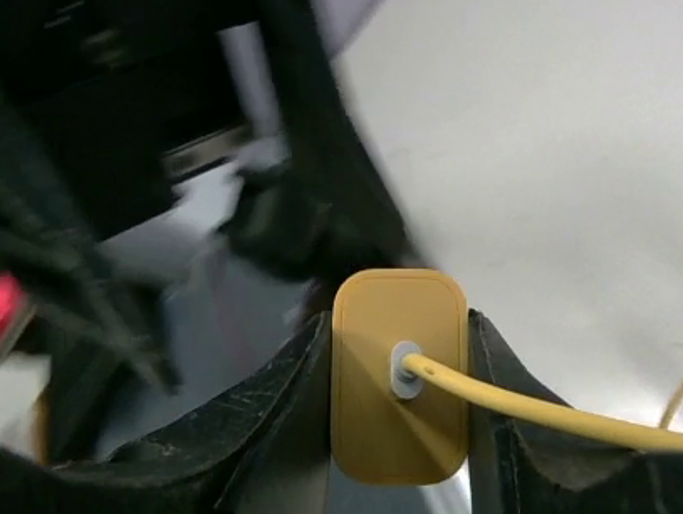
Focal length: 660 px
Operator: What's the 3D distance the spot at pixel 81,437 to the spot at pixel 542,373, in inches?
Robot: about 29.1 inches
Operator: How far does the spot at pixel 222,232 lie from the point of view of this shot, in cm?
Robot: about 52.7 centimeters
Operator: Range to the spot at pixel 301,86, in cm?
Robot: about 19.7 centimeters
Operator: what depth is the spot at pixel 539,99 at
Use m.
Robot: about 0.525 meters
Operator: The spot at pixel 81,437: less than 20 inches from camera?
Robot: no
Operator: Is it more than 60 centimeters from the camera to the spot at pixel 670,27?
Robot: no
